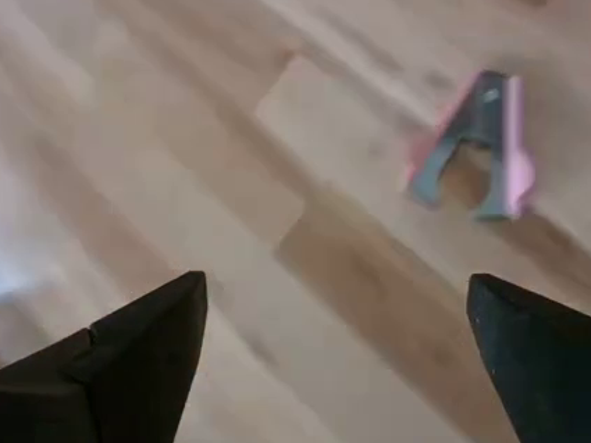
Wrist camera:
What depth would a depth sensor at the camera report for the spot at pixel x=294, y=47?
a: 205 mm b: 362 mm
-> a: 205 mm
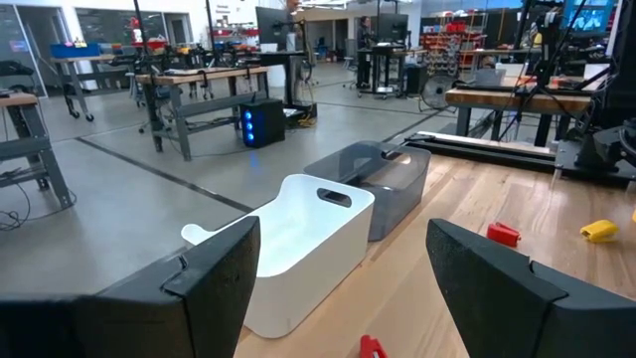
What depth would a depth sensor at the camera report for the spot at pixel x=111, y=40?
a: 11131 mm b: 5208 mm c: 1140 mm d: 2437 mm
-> b: 5208 mm
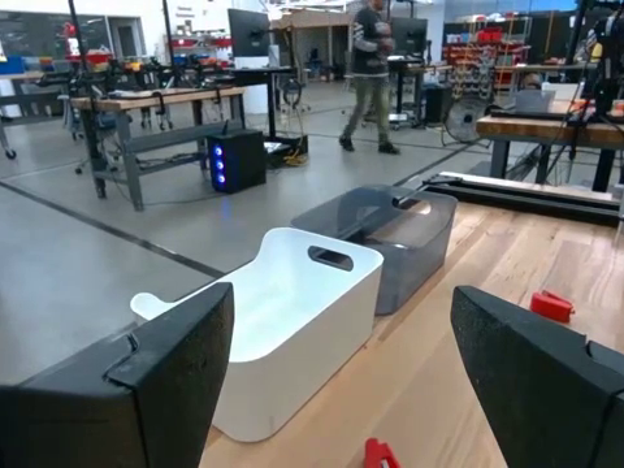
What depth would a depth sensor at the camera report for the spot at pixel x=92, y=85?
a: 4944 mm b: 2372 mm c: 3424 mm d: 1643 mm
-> c: 3424 mm
